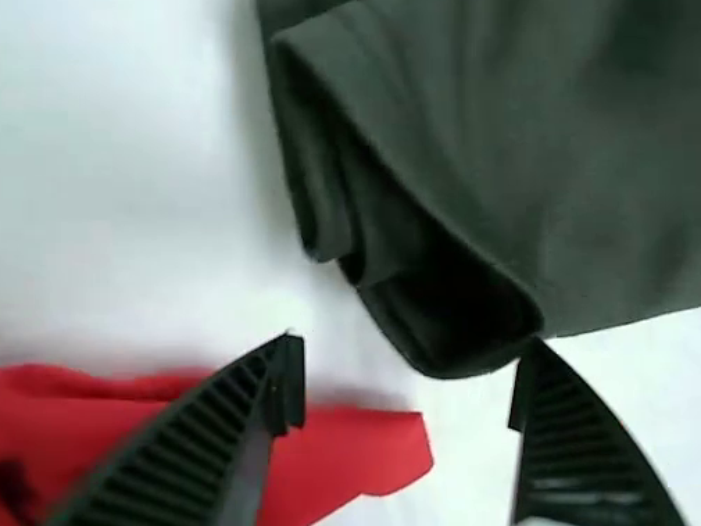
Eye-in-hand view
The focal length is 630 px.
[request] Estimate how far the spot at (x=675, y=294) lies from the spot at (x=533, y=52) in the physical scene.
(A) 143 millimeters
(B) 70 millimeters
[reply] B
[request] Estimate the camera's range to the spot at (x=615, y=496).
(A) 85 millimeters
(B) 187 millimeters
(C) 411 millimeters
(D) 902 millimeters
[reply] A
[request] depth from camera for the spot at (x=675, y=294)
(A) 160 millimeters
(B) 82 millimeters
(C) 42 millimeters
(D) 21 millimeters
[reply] A
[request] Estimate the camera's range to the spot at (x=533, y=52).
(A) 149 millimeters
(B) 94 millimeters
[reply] A
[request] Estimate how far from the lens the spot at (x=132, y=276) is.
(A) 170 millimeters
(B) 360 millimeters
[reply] A
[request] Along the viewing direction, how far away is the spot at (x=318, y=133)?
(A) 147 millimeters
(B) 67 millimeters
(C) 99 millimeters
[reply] A
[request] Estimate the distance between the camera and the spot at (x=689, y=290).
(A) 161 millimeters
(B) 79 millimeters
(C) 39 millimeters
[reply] A
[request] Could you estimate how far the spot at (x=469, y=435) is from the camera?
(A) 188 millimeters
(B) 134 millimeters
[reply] A
